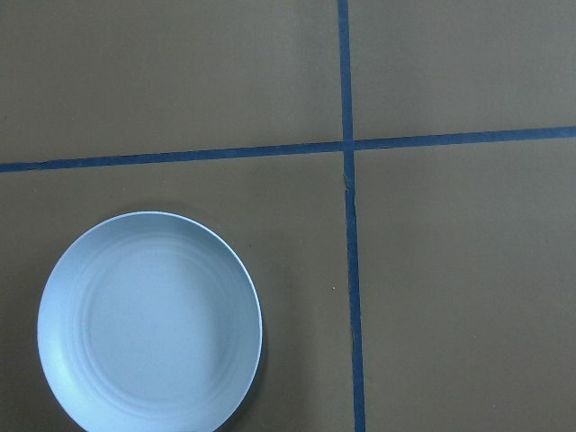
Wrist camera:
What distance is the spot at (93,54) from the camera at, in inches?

18.3 inches

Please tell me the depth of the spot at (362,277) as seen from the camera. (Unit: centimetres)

41.4 centimetres

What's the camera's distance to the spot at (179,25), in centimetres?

45.5 centimetres

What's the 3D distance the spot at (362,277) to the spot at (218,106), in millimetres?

233 millimetres

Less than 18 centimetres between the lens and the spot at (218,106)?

No

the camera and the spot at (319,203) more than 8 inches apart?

Yes

